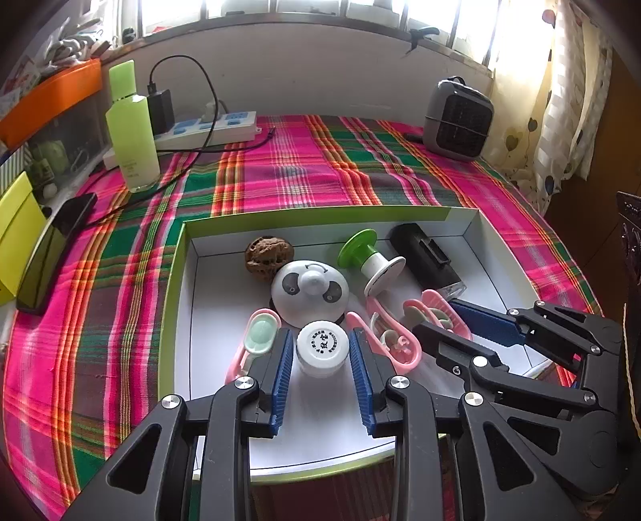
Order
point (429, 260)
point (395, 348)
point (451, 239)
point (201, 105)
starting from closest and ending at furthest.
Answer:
point (395, 348), point (429, 260), point (451, 239), point (201, 105)

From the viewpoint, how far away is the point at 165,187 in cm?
22.1

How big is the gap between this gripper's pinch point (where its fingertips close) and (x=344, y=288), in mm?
31

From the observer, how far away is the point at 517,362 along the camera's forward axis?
5.26 inches

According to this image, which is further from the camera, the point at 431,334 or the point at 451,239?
the point at 451,239

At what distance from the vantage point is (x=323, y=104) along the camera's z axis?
0.441 meters

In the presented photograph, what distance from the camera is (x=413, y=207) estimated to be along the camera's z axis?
17.1 centimetres

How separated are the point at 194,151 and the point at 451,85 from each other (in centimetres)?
37.4

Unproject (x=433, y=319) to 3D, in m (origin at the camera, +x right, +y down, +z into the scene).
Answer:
(0.066, 0.028, 0.133)

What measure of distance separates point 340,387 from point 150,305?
0.443 ft

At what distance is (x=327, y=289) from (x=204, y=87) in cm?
49.4

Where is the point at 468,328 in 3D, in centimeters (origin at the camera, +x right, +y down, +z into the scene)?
(9.5, 3.6, 13.5)

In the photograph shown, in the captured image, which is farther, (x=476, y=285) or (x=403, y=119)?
(x=403, y=119)

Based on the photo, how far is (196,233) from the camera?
0.486 feet

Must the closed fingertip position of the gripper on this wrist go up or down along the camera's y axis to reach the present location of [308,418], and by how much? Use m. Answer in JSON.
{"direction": "down", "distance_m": 0.040}

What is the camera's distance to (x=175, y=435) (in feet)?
0.166

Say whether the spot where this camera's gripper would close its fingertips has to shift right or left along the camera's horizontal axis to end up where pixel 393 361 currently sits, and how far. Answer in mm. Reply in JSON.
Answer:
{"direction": "right", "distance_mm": 37}

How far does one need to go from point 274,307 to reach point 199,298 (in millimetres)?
51

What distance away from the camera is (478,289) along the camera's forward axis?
0.173 metres

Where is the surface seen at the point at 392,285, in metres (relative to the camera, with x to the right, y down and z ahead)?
(0.050, 0.009, 0.166)

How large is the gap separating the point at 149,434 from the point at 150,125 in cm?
28.1

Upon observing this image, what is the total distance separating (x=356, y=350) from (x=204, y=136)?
325 mm

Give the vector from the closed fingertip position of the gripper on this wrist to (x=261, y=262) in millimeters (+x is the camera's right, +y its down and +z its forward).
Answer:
(-34, -41, 10)

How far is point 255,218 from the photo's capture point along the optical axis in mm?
152

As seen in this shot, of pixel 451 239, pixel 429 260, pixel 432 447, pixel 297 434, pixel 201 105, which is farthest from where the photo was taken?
pixel 201 105

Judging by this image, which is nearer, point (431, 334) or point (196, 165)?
point (431, 334)

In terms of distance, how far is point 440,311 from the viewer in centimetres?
14.2
